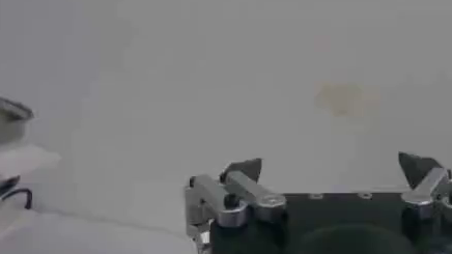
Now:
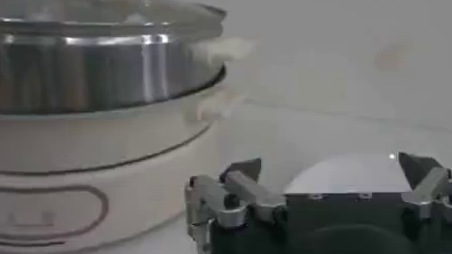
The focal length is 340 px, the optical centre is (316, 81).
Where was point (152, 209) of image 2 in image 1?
out of view
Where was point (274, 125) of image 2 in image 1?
[92, 248]
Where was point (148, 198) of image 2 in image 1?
out of view
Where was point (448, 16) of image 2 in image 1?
[302, 135]
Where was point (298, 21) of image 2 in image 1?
[149, 126]
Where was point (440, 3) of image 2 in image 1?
[295, 122]
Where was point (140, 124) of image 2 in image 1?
out of view
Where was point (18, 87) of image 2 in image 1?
out of view
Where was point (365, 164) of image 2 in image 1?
out of view
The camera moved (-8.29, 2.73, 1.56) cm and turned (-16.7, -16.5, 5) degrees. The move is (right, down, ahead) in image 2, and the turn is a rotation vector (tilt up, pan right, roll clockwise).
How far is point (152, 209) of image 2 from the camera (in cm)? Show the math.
In image 1: out of view, so can't triangulate
Depth ≈ 34.6 cm
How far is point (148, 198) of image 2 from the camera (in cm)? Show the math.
In image 1: out of view, so can't triangulate
Depth ≈ 33.7 cm
